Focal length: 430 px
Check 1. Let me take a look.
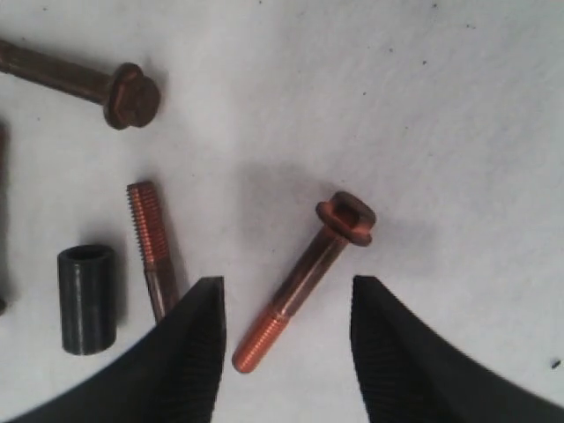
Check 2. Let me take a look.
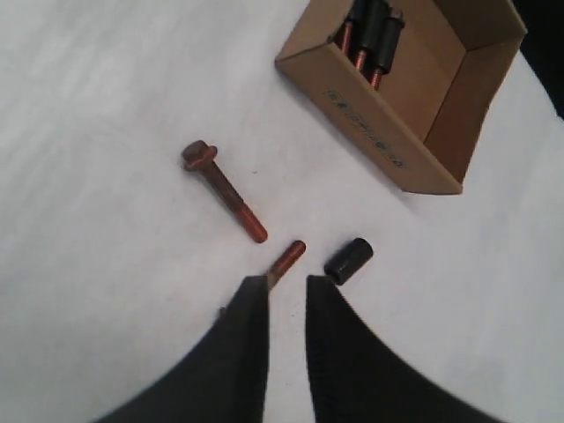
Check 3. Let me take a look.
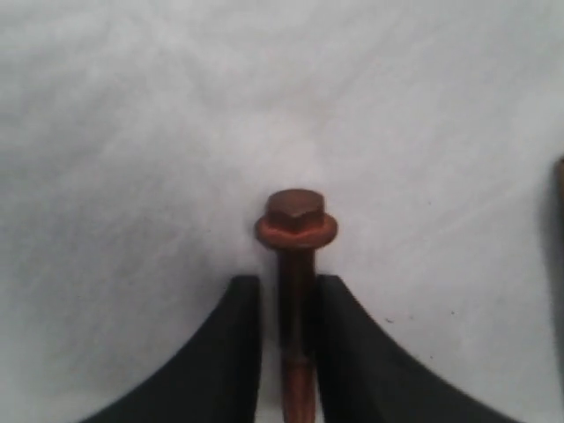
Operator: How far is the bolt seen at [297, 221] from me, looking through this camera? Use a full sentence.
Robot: The bolt seen at [297, 221] sits 9.9 cm from the camera.
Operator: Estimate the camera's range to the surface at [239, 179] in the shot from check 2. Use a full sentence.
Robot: The camera is separated from the surface at [239, 179] in the shot from check 2 by 24.8 cm.
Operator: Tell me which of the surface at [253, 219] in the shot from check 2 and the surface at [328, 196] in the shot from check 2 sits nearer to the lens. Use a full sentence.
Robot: Comparing the surface at [253, 219] in the shot from check 2 with the surface at [328, 196] in the shot from check 2, the nearer to the camera is the surface at [253, 219] in the shot from check 2.
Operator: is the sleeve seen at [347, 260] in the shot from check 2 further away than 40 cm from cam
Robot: no
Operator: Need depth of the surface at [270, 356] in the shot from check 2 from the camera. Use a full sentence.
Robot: From where the picture was taken, the surface at [270, 356] in the shot from check 2 is about 26.6 cm away.
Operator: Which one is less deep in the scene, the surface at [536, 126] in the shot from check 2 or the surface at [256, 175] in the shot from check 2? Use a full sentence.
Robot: When the surface at [536, 126] in the shot from check 2 and the surface at [256, 175] in the shot from check 2 are compared by distance to the camera, the closer is the surface at [256, 175] in the shot from check 2.
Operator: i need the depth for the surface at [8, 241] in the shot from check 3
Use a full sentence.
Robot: The z-distance from the camera to the surface at [8, 241] in the shot from check 3 is 10.0 cm.
